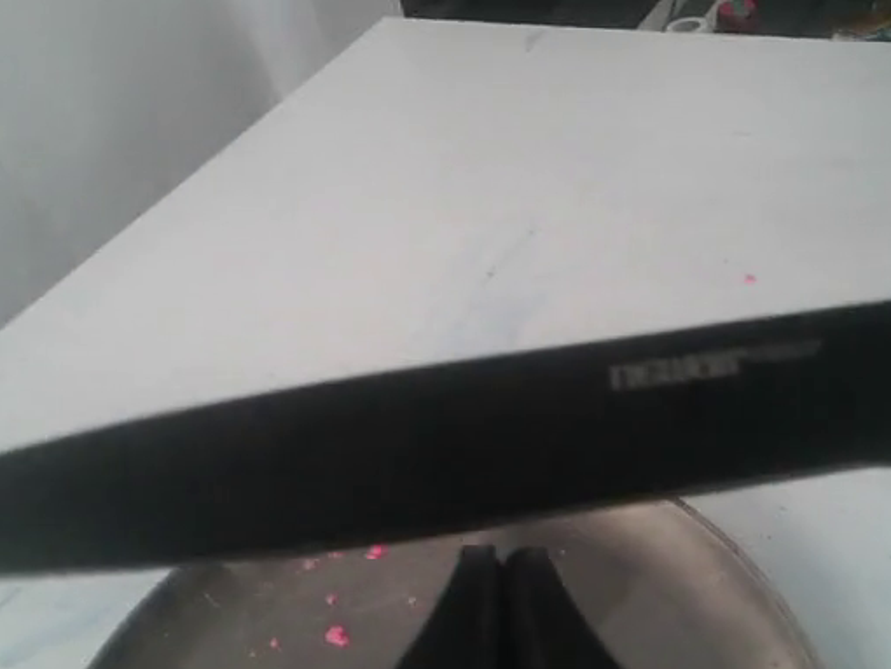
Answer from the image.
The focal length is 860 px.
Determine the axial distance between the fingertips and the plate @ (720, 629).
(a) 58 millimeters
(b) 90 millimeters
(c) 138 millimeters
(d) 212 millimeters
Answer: (c) 138 millimeters
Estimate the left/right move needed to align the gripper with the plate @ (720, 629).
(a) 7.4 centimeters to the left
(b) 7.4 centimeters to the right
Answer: (b) 7.4 centimeters to the right
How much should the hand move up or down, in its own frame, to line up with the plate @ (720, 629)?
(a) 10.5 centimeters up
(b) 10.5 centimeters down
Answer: (b) 10.5 centimeters down
